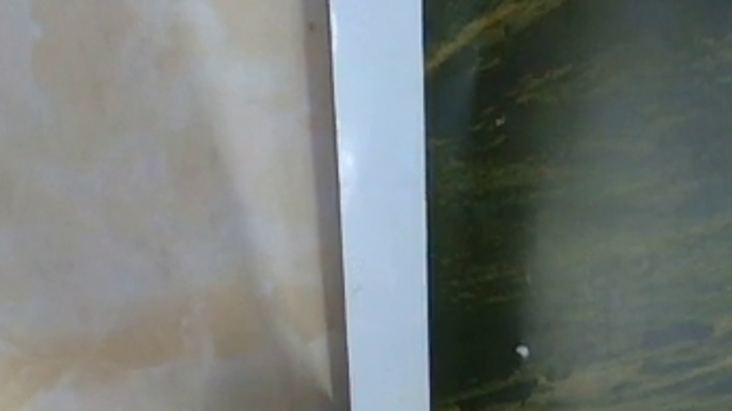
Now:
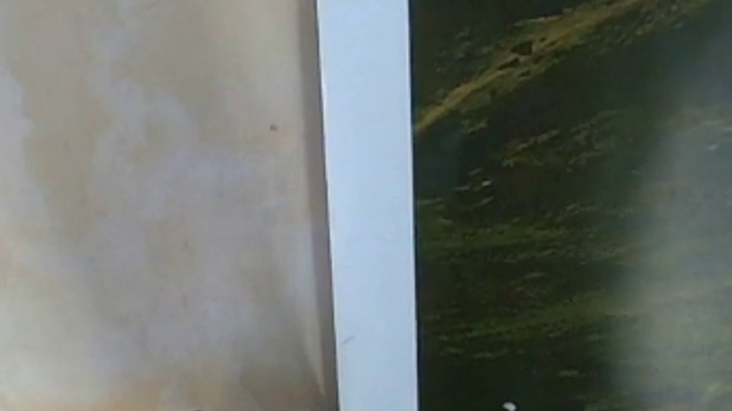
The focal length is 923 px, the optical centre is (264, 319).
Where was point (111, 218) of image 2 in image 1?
[133, 134]
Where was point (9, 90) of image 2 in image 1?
out of view
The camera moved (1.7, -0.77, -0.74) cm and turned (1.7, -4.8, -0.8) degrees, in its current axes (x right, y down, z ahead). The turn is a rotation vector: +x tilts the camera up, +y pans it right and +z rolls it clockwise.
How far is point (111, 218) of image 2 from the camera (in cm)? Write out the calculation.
In image 1: (133, 134)
Lens distortion: small
Without the rotation = (133, 134) rotated by (-1.7, 4.8, 0.8) degrees = (214, 162)
Parallax in x = 214 - 111 = 103 px
Pixels from centre = 214 - 264 = -50 px
Depth = (focal length * move right - pixels from centre * move ahead) / parallax = (923 * 1.7 - (-50) * (-0.74)) / 103 = (1569.1 - 37) / 103 = 1532.1 / 103 = 14.9 cm
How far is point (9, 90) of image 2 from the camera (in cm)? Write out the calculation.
In image 1: out of view, so can't triangulate
Depth ≈ 14.7 cm
